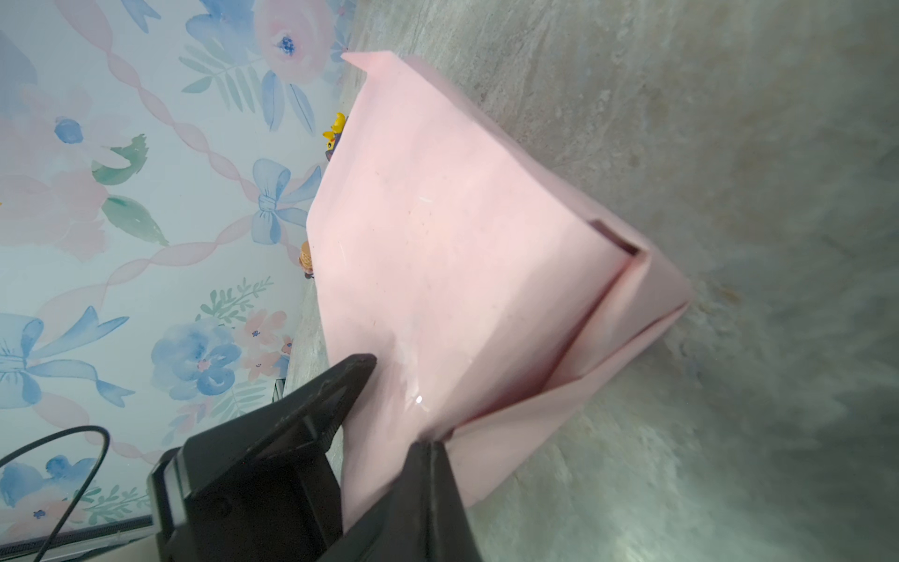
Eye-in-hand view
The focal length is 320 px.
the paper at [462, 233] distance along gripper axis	3.2 centimeters
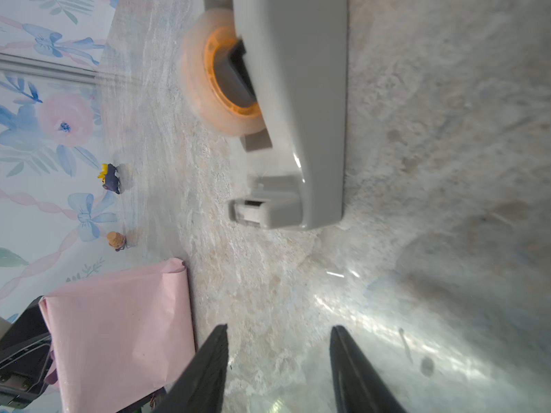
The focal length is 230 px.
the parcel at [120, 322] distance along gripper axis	11.8 centimeters
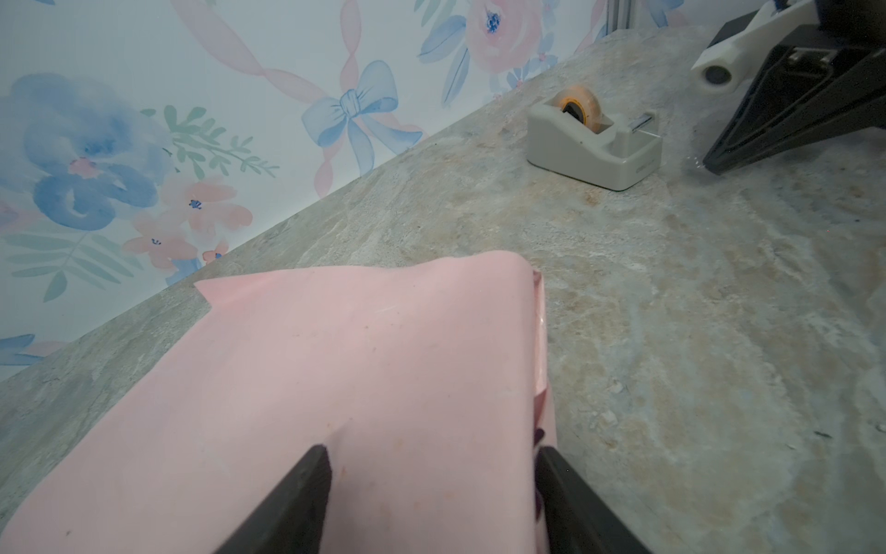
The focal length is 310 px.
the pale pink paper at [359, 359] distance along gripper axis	3.7 centimeters
